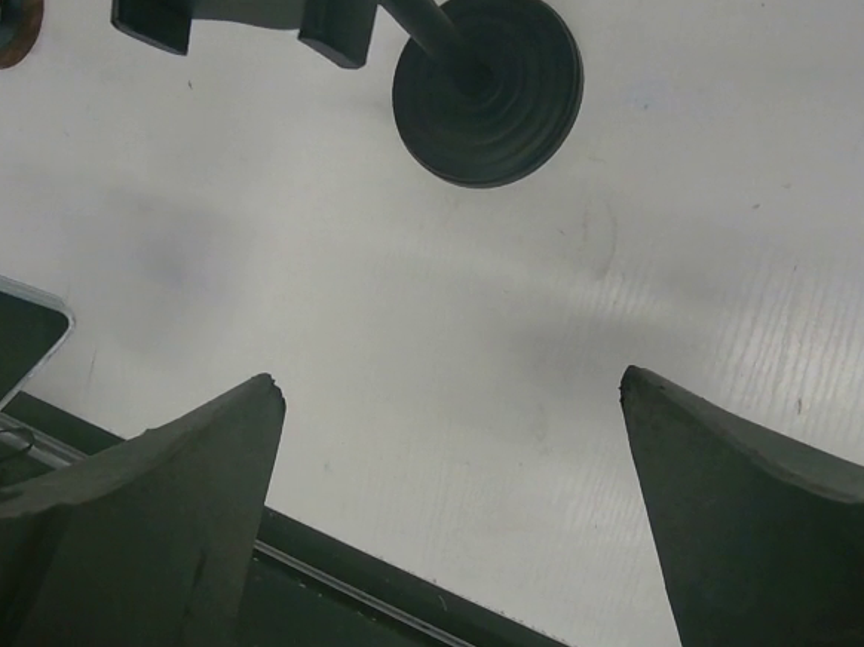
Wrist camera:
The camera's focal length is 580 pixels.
- Side offset from my fingertips to the phone located at (27, 324)? Use centimeters.
- 20.3 cm to the left
- how far till the fingertips are even with the phone located at (27, 324)
Use centimeters.
- about 8.8 cm
